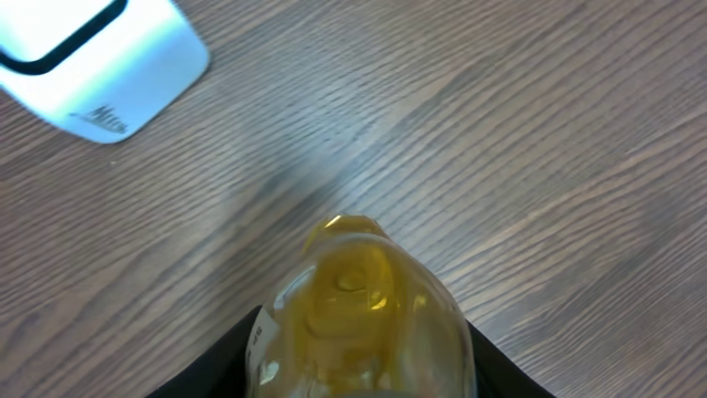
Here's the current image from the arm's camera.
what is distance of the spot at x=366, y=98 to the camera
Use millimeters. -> roughly 256 mm
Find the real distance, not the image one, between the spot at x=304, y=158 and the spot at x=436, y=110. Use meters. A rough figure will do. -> roughly 0.10 m
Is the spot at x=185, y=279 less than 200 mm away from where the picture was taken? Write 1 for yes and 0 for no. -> 0
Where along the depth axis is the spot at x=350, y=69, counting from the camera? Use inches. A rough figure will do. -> roughly 10 in
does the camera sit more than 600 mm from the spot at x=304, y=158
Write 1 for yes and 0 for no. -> 0
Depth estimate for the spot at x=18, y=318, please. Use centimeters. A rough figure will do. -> roughly 23 cm
